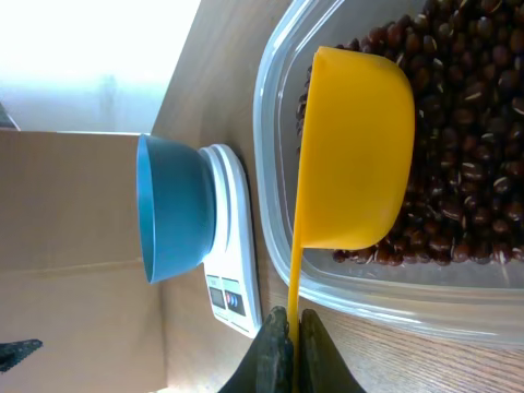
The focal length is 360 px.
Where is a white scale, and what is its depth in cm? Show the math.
Pixel: (229, 260)
Endpoints: (218, 144), (236, 329)
Size in pixels = √((236 − 218)² + (329 − 144)²) = 186 px
Physical size ≈ 21.4 cm
Depth = focal length × physical size / size in pixels = 360 × 21.4 / 186 = 41.4 cm
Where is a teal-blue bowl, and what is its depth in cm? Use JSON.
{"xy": [176, 202], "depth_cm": 34.1}
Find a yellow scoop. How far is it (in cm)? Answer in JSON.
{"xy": [360, 108], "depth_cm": 9.9}
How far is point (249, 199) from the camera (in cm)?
39.0
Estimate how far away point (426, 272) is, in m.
0.126
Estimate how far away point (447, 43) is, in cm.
11.8
